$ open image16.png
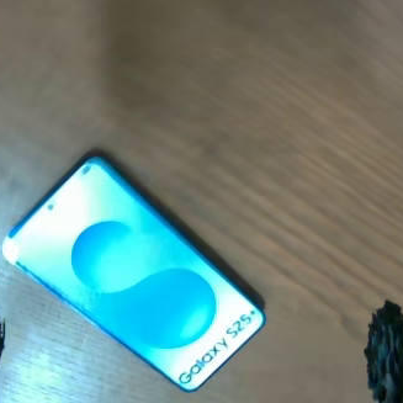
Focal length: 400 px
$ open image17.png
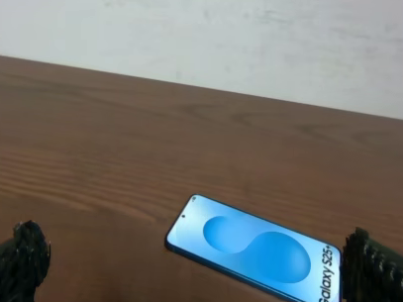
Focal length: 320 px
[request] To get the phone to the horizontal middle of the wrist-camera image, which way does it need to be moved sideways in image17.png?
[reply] left
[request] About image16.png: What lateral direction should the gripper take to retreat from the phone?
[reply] right
